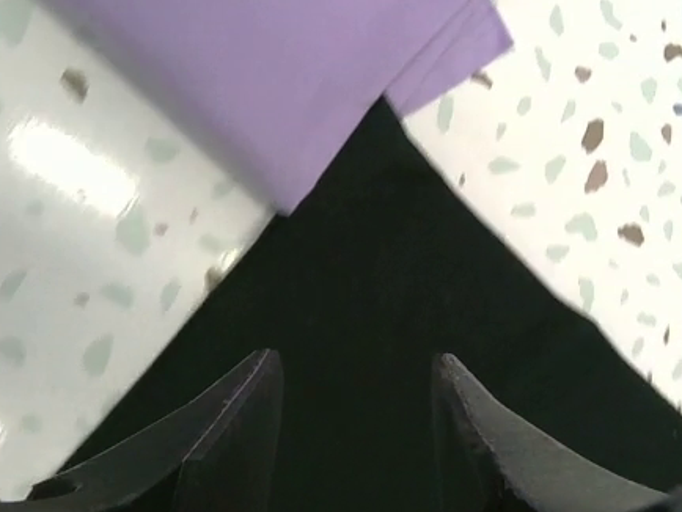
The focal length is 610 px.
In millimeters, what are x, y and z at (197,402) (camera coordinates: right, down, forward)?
(-25, 26, 109)

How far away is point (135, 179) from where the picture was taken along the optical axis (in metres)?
0.261

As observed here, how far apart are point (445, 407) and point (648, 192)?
285mm

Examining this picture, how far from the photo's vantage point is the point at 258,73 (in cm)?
24.9

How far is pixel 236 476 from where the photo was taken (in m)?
0.099

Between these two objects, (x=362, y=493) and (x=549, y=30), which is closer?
(x=362, y=493)

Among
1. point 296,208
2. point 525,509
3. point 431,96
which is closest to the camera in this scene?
point 525,509

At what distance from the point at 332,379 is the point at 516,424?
190 millimetres

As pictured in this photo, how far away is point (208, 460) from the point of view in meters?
0.085

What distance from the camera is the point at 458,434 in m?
0.094

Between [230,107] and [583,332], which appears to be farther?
[583,332]

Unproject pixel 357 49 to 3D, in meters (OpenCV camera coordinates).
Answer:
(0.007, -0.090, 0.268)

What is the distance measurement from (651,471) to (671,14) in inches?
10.58

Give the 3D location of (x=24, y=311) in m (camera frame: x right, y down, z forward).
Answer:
(-0.124, 0.022, 0.248)

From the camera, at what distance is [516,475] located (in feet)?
0.247

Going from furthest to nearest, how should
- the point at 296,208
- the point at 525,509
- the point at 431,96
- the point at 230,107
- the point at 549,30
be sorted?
the point at 549,30 → the point at 431,96 → the point at 296,208 → the point at 230,107 → the point at 525,509

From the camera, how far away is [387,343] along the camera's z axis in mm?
290

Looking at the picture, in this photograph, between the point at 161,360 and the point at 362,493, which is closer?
the point at 161,360

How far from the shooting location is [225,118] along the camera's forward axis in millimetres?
247

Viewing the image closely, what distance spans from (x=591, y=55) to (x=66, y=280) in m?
0.287

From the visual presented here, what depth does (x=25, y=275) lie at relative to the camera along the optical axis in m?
0.249

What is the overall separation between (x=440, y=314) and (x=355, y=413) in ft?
0.206

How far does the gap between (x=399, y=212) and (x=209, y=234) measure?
0.088m
